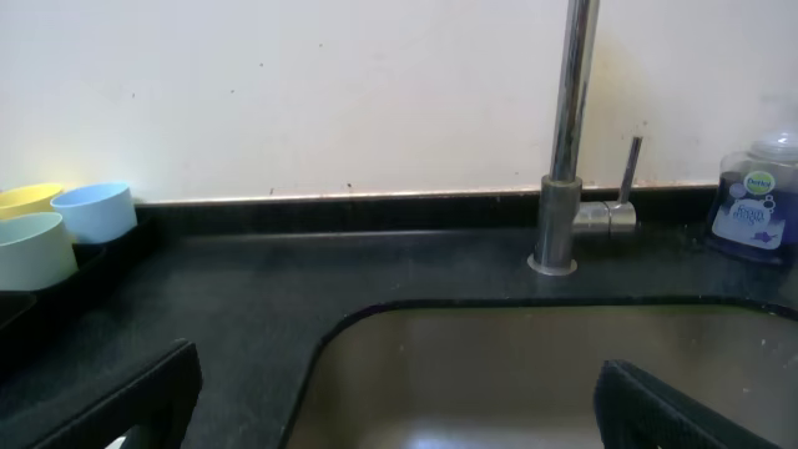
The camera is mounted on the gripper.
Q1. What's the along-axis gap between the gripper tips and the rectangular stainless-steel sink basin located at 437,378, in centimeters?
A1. 20.2 cm

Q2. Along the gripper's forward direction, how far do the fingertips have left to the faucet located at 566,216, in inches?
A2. 10.9 in

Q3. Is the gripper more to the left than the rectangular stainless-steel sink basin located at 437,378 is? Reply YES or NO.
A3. YES

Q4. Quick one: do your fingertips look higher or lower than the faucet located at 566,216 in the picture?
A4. lower

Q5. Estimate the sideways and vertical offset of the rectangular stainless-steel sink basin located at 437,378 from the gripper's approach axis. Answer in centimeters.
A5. 3.4 cm to the right, then 23.7 cm down

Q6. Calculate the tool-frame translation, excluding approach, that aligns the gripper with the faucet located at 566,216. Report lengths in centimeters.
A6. 15.6 cm to the right, then 10.0 cm down

